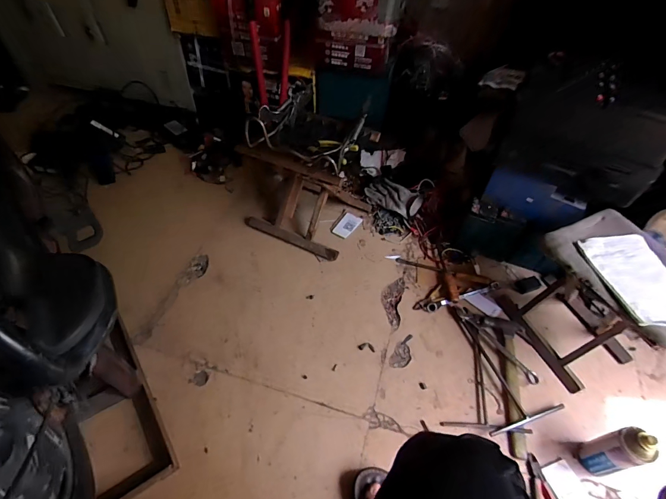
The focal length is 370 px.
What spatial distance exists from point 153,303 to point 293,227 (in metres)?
0.44

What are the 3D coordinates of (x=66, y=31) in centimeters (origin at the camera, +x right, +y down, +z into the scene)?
(-99.4, -81.4, 139.1)

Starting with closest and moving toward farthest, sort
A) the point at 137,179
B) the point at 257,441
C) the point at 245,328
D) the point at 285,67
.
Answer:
the point at 257,441
the point at 245,328
the point at 285,67
the point at 137,179

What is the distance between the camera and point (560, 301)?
106.4 centimetres

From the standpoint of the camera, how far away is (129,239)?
1.12 m

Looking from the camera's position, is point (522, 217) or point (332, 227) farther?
point (332, 227)

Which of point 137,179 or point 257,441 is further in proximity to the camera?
point 137,179

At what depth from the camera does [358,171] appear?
1348 millimetres

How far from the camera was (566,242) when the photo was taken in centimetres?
80.8

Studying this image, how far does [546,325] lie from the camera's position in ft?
3.31

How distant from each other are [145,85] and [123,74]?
9.3 centimetres

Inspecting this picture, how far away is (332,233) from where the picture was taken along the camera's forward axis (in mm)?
1162

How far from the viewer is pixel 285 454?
78.1 centimetres

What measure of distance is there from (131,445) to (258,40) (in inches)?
43.02

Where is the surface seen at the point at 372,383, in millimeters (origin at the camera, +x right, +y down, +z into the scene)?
(94, 319, 886)

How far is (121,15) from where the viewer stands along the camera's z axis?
4.215ft

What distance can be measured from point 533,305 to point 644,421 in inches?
14.12

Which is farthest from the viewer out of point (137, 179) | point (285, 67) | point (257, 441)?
point (137, 179)

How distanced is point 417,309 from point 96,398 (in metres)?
0.77

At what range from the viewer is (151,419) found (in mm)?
814

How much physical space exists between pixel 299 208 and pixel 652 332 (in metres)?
0.92

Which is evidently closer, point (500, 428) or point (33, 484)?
point (33, 484)

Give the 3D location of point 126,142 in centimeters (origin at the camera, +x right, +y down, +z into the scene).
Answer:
(-77.6, -40.3, 139.8)
